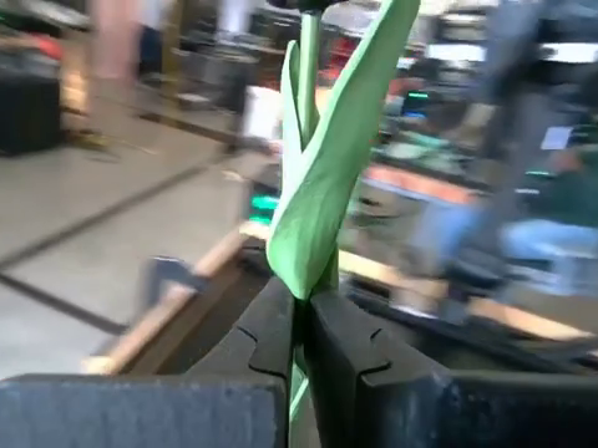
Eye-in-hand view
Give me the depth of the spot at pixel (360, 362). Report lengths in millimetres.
64mm
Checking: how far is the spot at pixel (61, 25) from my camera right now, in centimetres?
344.1cm
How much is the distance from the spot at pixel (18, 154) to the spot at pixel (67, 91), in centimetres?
87.7cm
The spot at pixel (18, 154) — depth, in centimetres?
298.9cm
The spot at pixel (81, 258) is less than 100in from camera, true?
yes
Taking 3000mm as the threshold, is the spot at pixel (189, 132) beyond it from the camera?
yes
